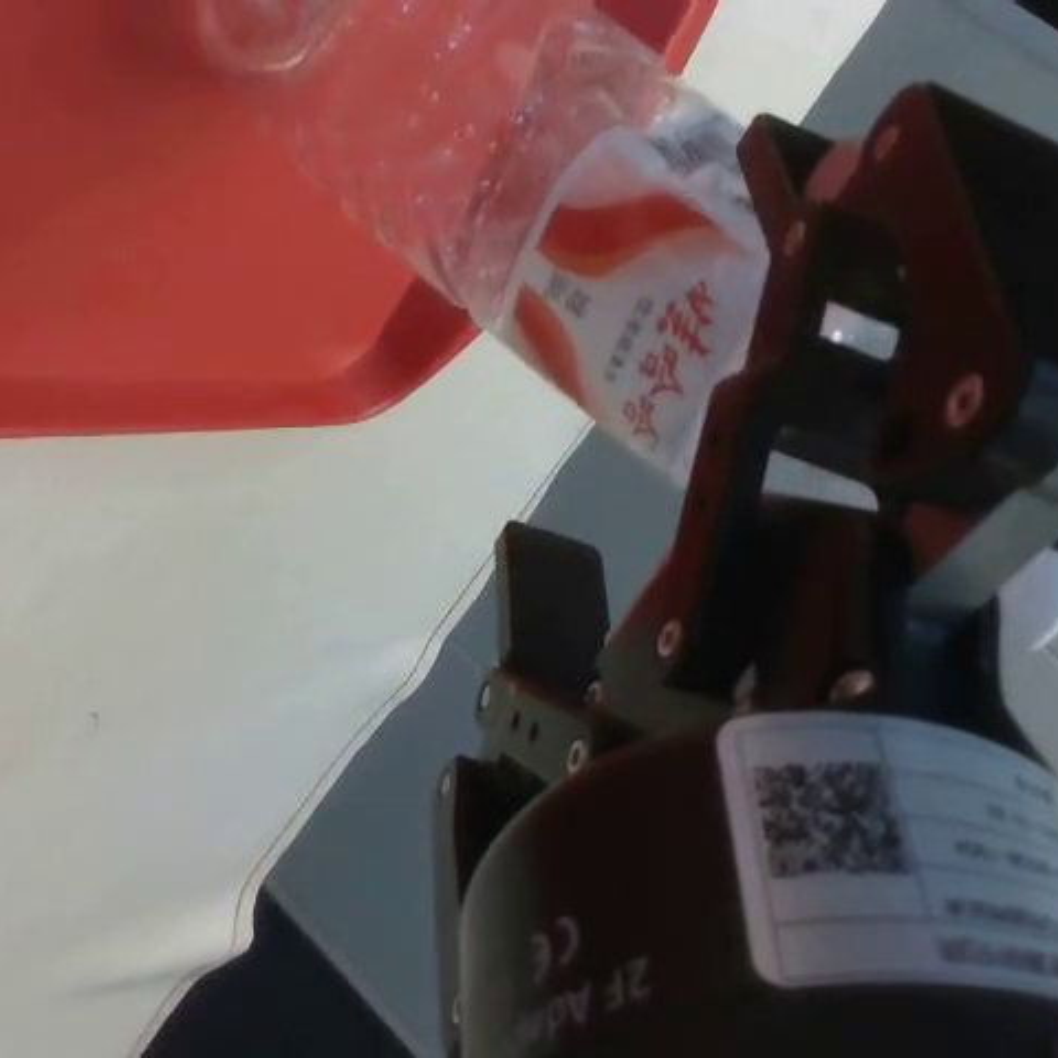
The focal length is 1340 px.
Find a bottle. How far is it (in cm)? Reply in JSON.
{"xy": [512, 142], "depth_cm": 26.5}
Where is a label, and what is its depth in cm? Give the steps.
Location: (644, 265)
Edge pixels: (580, 404), (729, 119)
Size in pixels = √((729 - 580)² + (404 - 119)²) = 322 px
True size ≈ 6.2 cm
Depth = focal length × true size / size in pixels = 1340 × 6.2 / 322 = 25.8 cm
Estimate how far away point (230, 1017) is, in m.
1.473
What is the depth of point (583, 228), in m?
0.258
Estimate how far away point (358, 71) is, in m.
0.283
